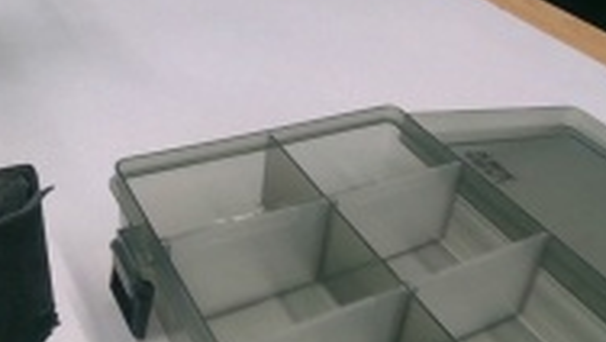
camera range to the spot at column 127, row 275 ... 9 in
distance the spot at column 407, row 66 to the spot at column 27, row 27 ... 9 in
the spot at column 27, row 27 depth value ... 17 in
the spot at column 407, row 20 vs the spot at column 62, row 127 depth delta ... 6 in
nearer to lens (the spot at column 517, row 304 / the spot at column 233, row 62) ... the spot at column 517, row 304
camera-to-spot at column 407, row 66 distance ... 18 in
